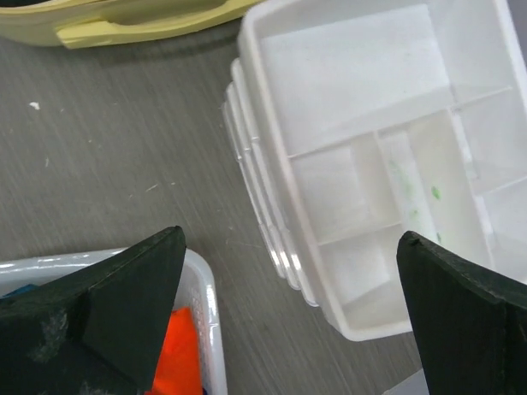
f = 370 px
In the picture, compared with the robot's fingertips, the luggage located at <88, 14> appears higher.
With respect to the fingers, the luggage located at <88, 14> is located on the left.
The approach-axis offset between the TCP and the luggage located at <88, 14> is 25.6 cm.
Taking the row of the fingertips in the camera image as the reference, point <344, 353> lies below it.
